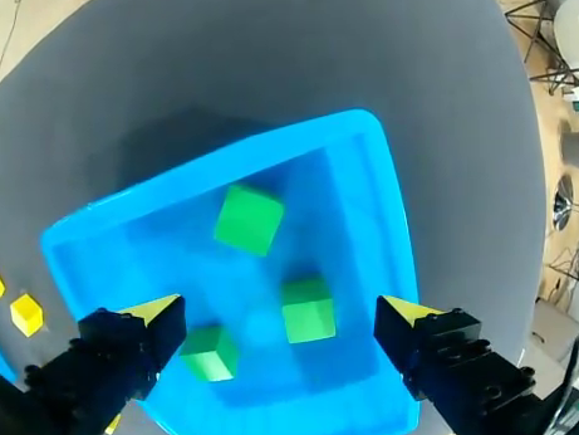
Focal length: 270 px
- How far is the surface at (x=289, y=297) from me, looking through this camera?
1) 15.2 cm 2) 33.3 cm 3) 6.9 cm
- 1)
- Need depth of the surface at (x=476, y=132) from the camera.
1) 57.5 cm 2) 16.1 cm 3) 30.4 cm 4) 8.5 cm
- 2)
- Which is closest to the camera between the surface at (x=236, y=192) and the surface at (x=286, y=101)?
1) the surface at (x=236, y=192) 2) the surface at (x=286, y=101)
- 1)
- From the camera, how far is the surface at (x=449, y=318)?
1) 15.2 cm 2) 7.2 cm
- 2)
- How far away from the viewer does the surface at (x=340, y=27) sit?
1) 7.3 cm 2) 14.1 cm
- 2)
